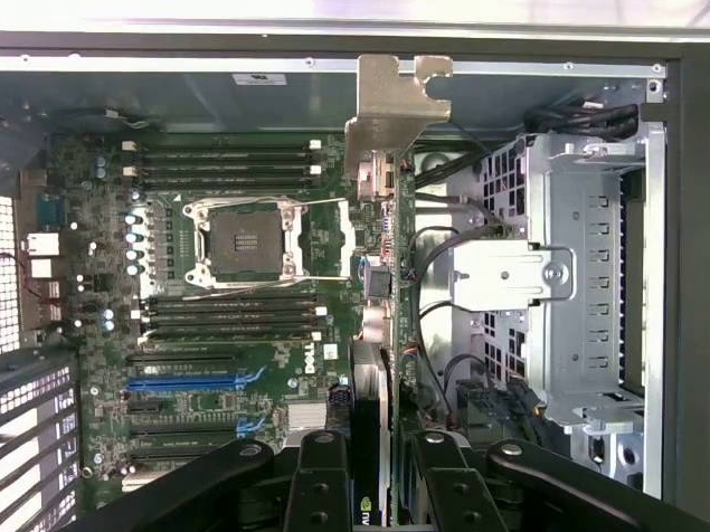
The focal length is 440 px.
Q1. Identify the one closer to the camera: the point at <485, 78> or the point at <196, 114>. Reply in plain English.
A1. The point at <485, 78>, it seems.

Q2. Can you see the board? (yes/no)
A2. yes

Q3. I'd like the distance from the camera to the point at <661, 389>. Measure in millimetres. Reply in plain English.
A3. About 245 mm.

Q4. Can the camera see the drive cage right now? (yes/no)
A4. yes

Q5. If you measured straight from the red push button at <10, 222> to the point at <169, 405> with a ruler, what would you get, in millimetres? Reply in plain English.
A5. I can't tell, because I don't see any red push button.

